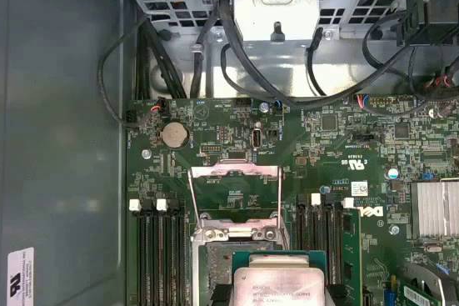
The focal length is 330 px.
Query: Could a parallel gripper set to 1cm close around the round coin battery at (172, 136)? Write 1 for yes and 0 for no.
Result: 0
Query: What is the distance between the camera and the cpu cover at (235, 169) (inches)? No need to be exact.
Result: 10in
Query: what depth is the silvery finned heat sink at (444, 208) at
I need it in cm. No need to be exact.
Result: 25cm
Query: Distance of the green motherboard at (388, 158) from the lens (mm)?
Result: 262mm
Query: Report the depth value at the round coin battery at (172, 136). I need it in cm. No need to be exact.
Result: 26cm
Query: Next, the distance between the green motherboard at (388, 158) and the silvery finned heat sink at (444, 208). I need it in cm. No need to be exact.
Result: 5cm
